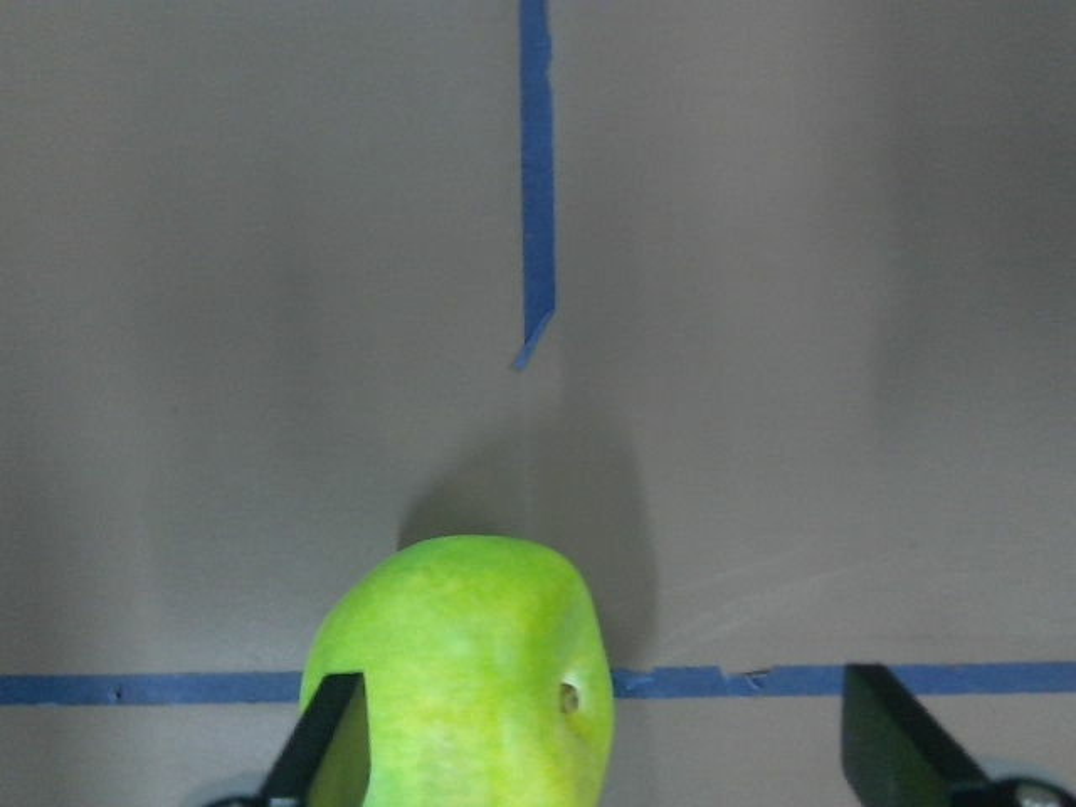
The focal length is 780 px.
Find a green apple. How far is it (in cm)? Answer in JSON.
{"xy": [473, 638], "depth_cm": 18.4}
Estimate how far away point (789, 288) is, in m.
0.237
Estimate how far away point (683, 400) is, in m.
0.240
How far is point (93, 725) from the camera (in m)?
0.249
